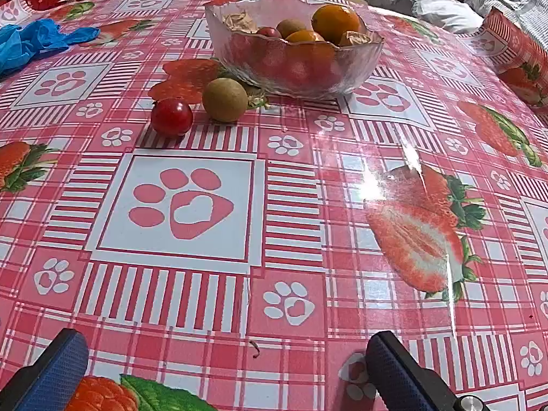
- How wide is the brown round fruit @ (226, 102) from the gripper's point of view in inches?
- 1.0in.
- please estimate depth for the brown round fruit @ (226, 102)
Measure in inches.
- 6.9in.
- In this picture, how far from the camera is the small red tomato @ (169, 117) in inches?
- 6.6in.
